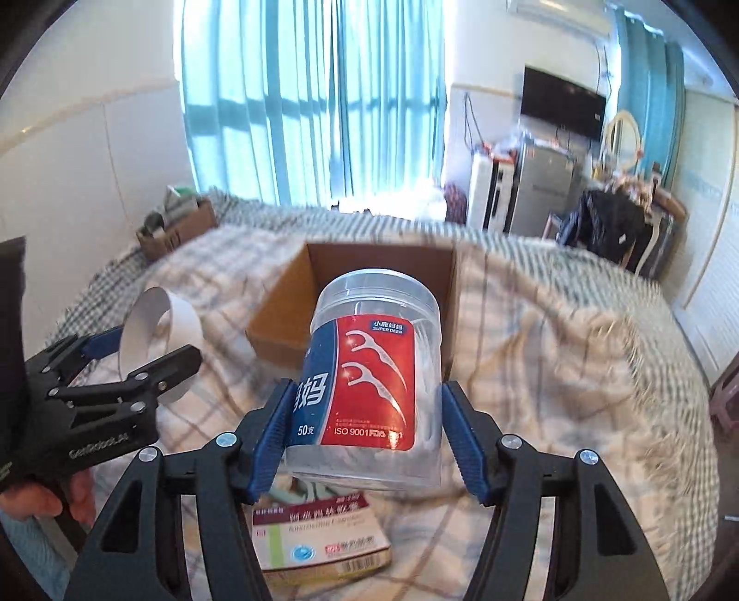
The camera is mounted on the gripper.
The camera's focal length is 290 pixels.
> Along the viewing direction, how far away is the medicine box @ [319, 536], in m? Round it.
0.17 metres
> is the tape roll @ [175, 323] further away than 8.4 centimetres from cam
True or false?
true
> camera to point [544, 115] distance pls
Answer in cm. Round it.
145 centimetres
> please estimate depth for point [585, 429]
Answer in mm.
229 millimetres
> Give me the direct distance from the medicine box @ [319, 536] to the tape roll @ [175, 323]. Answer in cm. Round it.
18 centimetres
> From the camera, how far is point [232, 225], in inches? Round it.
26 inches
